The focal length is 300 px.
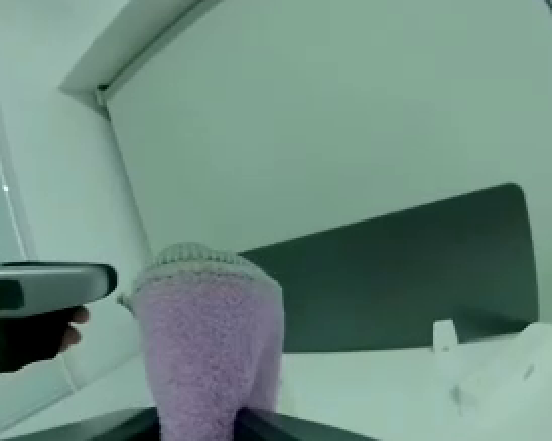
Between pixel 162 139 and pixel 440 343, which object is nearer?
pixel 440 343

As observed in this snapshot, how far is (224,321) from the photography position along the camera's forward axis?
0.308 feet

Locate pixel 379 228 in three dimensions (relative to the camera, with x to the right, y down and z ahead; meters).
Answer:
(0.177, 0.011, 0.526)

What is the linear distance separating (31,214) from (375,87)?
3.288ft

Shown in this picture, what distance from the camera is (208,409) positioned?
0.08 m

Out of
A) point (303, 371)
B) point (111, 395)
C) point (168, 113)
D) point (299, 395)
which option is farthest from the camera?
point (168, 113)

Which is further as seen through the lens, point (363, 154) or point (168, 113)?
point (168, 113)

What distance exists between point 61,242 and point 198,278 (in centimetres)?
96.8

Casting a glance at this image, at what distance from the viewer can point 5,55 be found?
2.508 feet

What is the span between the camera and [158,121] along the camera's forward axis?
94.9cm

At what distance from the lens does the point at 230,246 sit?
0.89 meters

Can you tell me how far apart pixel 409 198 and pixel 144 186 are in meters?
0.83

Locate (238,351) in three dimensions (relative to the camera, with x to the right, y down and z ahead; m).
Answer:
(-0.011, 0.043, 0.094)

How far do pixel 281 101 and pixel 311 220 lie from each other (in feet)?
1.01

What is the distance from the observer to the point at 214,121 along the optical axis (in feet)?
2.83

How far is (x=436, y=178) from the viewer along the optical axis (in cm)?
65.3

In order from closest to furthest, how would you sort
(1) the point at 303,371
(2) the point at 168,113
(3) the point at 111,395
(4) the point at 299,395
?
(4) the point at 299,395 → (1) the point at 303,371 → (3) the point at 111,395 → (2) the point at 168,113

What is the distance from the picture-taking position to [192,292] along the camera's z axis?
9.3cm

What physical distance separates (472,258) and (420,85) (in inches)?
15.09

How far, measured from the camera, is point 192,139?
902 millimetres

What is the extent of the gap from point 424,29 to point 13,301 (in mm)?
825

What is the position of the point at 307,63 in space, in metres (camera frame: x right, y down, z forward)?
(0.086, -0.382, 0.733)

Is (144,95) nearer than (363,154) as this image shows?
No
